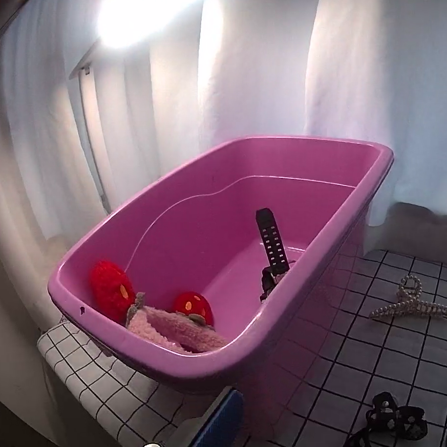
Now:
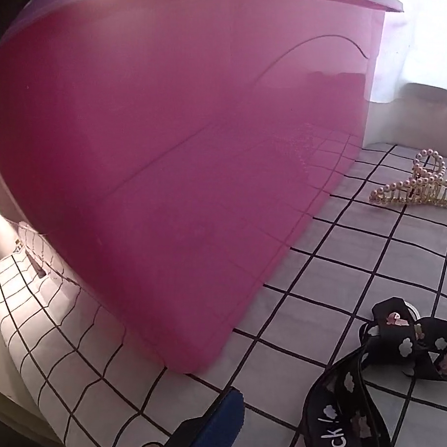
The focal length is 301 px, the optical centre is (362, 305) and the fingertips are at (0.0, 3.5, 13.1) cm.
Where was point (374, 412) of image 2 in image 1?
out of view
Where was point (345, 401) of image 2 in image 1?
out of view
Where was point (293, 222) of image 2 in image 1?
[322, 339]
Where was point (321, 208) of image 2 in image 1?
[337, 324]
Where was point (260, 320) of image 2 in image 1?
[307, 407]
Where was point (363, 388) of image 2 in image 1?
[369, 444]
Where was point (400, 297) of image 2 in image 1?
[388, 391]
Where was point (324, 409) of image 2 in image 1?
out of view
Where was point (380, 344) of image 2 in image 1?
[377, 422]
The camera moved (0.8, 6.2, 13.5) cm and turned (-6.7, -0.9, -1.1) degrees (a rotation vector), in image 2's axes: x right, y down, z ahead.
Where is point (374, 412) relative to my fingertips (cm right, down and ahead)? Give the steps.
Match in image 1: out of view, so can't triangulate
Depth: about 13.4 cm
Right of the camera: about 0.6 cm
Down from the camera: about 5.0 cm
From the fingertips = (right, down, depth) - fingertips = (0.6, 5.0, 13.4) - (0.0, 3.5, 13.1) = (0.6, 1.5, 0.3) cm
If I closed now, would that point be between the fingertips? maybe
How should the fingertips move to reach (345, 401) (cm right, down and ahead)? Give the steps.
Match in image 1: out of view, so can't triangulate
Depth: about 13.8 cm
Right of the camera: about -0.8 cm
Down from the camera: about 4.6 cm
From the fingertips = (right, down, depth) - fingertips = (-0.8, 4.6, 13.8) - (0.0, 3.5, 13.1) = (-0.8, 1.1, 0.7) cm
If I closed now, would that point be between the fingertips? maybe
